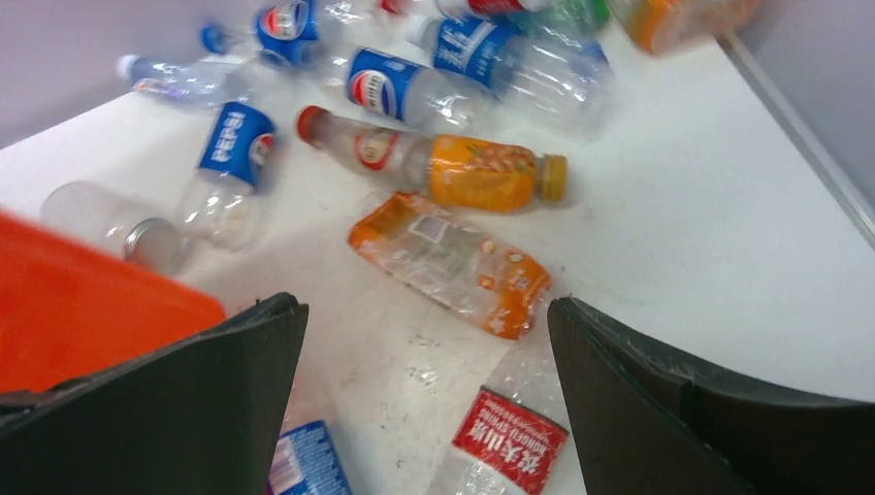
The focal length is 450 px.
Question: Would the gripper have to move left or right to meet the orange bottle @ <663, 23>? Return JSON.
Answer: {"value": "right"}

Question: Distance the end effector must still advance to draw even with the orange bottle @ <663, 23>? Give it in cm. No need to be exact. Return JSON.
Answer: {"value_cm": 32}

